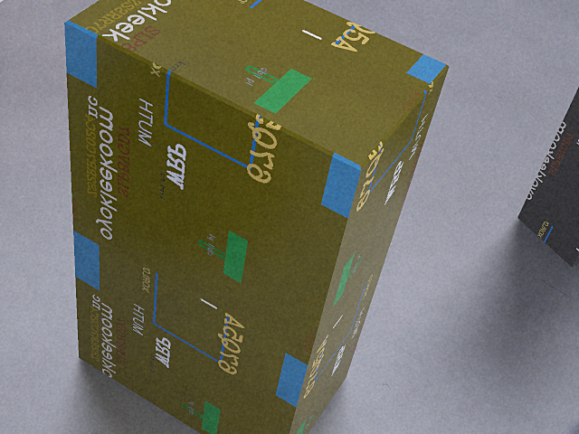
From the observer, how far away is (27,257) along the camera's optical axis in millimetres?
404

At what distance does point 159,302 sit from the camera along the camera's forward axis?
0.314 m

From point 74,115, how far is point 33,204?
162 mm

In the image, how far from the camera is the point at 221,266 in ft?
0.928

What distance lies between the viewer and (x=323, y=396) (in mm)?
351

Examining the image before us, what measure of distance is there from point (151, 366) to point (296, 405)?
66 mm

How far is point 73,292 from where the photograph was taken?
394 mm

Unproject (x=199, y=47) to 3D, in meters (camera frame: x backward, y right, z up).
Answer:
(-0.253, -0.025, 0.048)

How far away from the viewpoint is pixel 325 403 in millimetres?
364

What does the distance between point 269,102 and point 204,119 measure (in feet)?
0.064

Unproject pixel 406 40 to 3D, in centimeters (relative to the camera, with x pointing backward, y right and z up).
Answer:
(-56.7, 7.4, 11.1)

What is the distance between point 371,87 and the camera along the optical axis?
0.252m

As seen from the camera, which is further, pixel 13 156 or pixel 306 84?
pixel 13 156

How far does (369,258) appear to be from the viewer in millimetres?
298

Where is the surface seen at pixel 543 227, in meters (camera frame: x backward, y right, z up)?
(-0.454, 0.128, -0.005)

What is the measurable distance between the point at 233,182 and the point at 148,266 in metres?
0.063

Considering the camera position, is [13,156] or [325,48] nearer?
[325,48]

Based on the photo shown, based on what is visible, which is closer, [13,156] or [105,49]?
[105,49]

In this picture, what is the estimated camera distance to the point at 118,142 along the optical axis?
27.3 cm

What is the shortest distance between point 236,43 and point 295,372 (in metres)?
0.109

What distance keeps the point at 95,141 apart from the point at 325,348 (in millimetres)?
102
